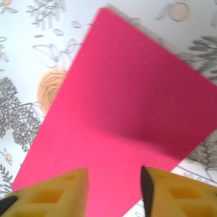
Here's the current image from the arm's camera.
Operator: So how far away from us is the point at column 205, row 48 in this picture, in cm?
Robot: Approximately 8.9 cm
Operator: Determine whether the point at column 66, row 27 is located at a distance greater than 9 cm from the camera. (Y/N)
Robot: Y
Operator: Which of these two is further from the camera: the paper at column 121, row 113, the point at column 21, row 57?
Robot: The point at column 21, row 57
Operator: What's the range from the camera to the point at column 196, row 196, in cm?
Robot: Approximately 6.5 cm
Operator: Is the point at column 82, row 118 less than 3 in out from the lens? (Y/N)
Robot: N
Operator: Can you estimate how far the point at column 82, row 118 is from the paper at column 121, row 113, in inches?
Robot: Approximately 1.2 in
